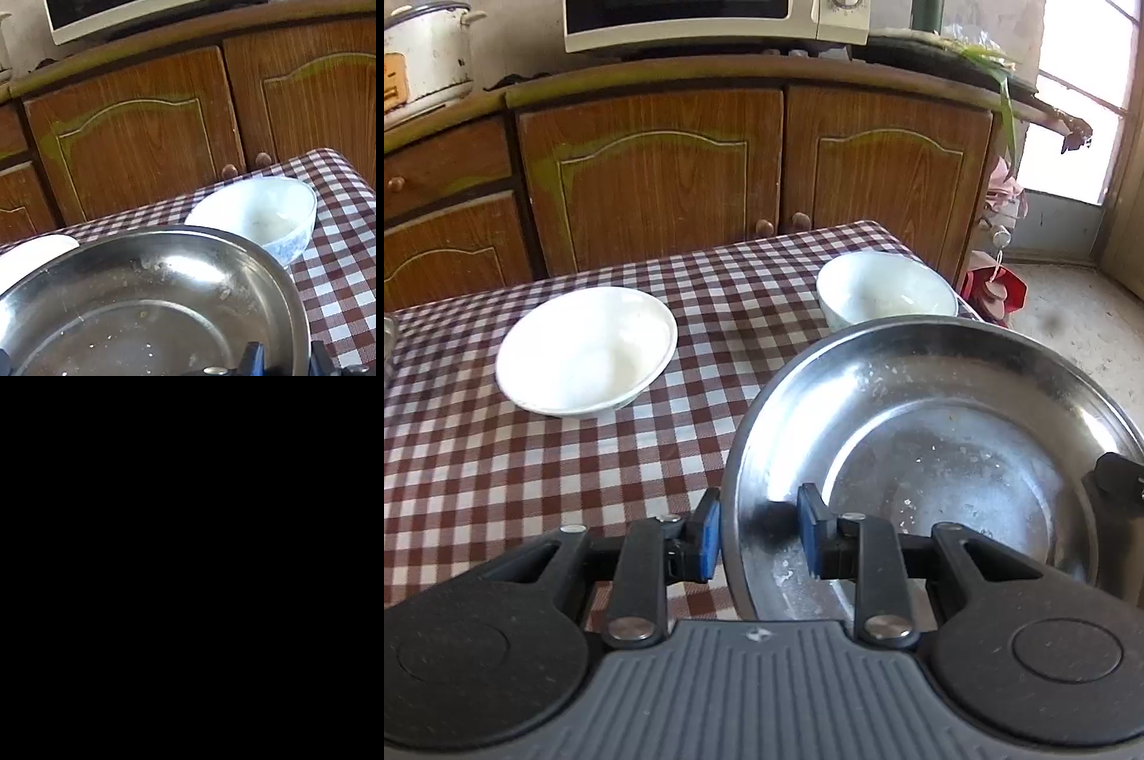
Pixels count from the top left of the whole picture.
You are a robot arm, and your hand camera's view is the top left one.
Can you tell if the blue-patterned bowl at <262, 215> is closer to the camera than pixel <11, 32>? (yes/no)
yes
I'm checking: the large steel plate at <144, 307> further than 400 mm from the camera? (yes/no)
no
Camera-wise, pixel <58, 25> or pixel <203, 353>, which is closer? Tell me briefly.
Going with pixel <203, 353>.
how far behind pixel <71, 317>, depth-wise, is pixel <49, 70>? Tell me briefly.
Pixel <49, 70> sits 477 mm further back.
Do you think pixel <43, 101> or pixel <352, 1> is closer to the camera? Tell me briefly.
Pixel <352, 1>.
